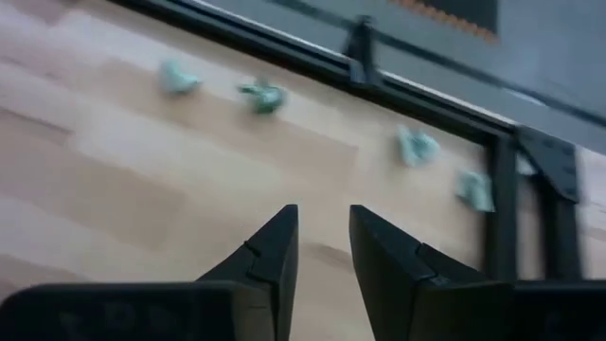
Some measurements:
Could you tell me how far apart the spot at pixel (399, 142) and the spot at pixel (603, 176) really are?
216 mm
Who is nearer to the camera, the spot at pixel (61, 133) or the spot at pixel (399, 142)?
the spot at pixel (61, 133)
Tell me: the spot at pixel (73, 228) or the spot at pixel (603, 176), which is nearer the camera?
the spot at pixel (73, 228)
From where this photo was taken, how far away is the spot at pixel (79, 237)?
203 mm
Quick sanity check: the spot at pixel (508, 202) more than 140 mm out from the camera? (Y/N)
Y
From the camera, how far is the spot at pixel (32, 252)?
195 mm
